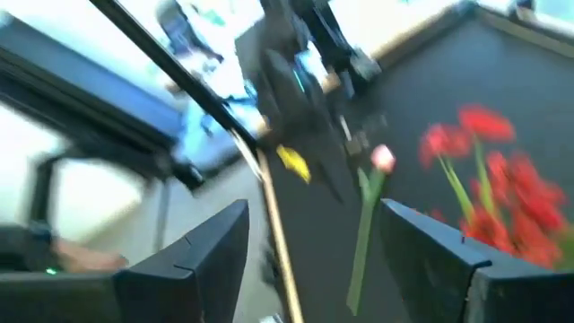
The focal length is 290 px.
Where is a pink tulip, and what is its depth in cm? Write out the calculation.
Location: (381, 156)
Edges: (372, 152), (394, 163)
Span in pixels = sqrt((394 - 372)^2 + (163 - 152)^2) = 25 px
Actual span: about 5.8 cm
Distance = focal length * actual span / span in pixels = 290 * 5.8 / 25 = 67.3 cm
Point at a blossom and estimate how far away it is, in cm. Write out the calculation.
Location: (481, 120)
Edges: (459, 110), (513, 138)
Span in pixels = sqrt((513 - 459)^2 + (138 - 110)^2) = 61 px
Actual span: about 12.1 cm
Distance = focal length * actual span / span in pixels = 290 * 12.1 / 61 = 57.5 cm
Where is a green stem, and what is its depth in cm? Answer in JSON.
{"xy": [378, 175], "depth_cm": 64.0}
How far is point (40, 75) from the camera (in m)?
2.504
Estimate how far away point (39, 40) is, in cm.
259.7
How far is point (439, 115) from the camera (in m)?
0.645
